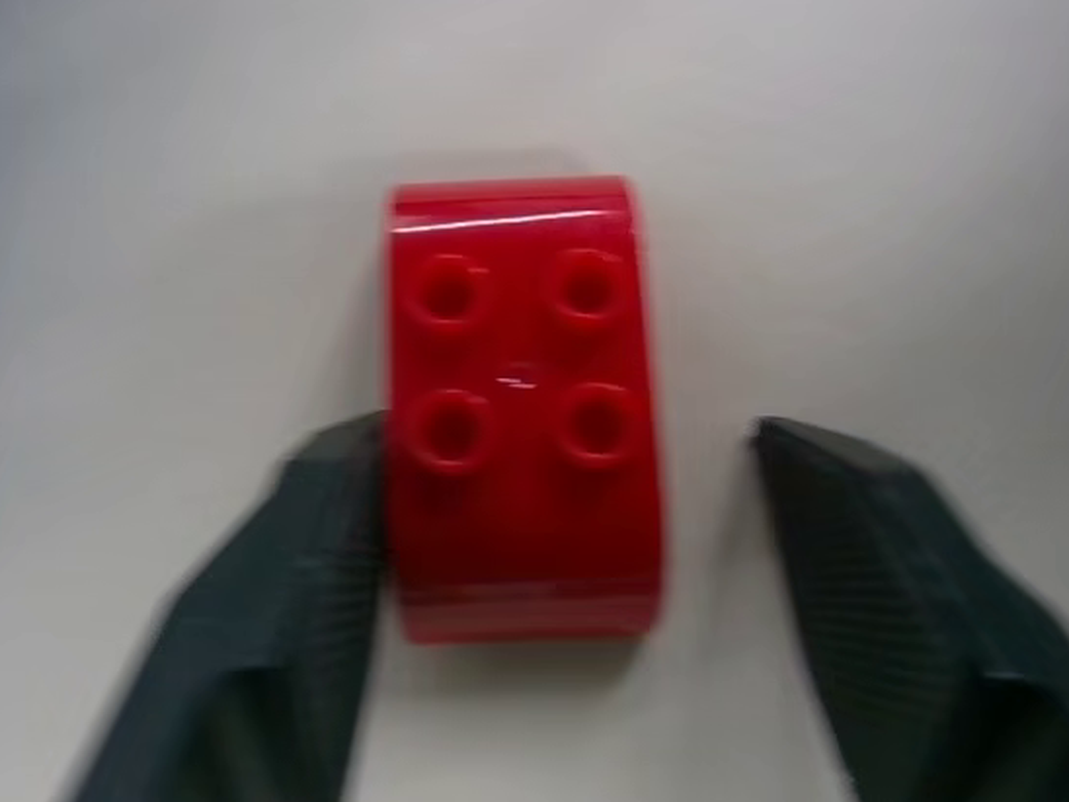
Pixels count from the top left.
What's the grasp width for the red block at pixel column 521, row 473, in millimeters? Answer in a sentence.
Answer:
A gripper closing on the red block at pixel column 521, row 473 needs an opening of about 29 mm.
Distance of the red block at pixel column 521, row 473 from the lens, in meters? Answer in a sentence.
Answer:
Relative to the camera, the red block at pixel column 521, row 473 sits at a depth of 0.084 m.
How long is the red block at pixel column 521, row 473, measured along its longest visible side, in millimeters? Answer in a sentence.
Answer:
The longest visible dimension of the red block at pixel column 521, row 473 is 54 mm.
